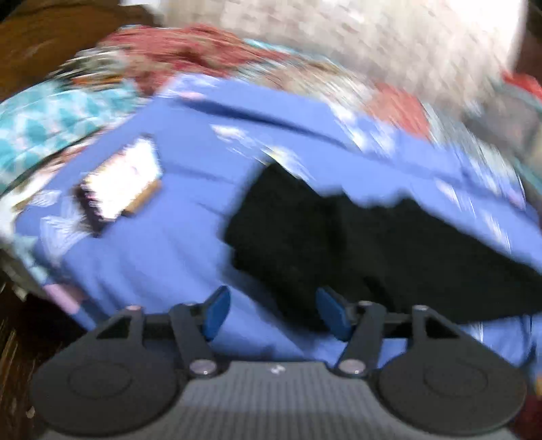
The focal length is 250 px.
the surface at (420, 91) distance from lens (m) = 1.193
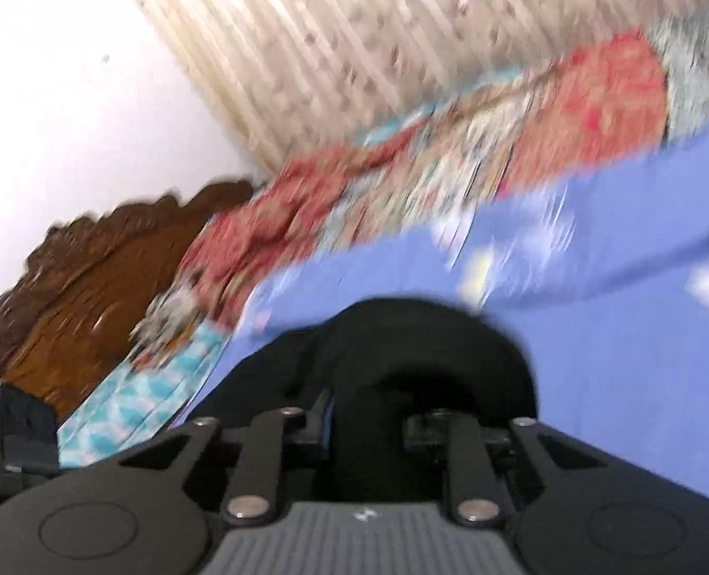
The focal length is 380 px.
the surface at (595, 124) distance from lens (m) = 0.359
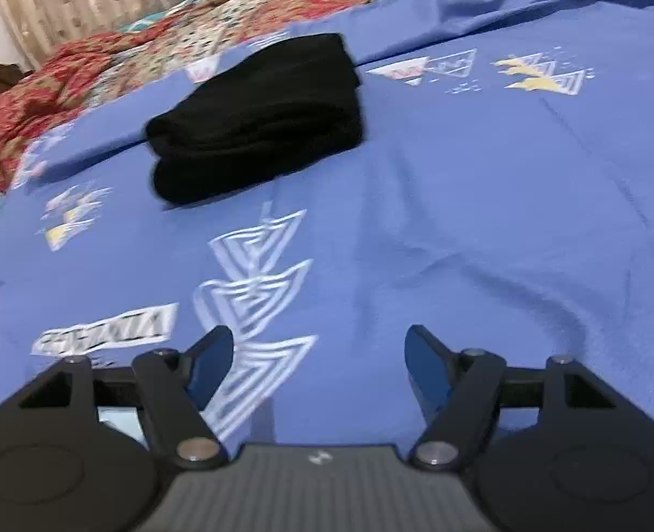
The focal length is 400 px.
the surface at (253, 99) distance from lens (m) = 0.340
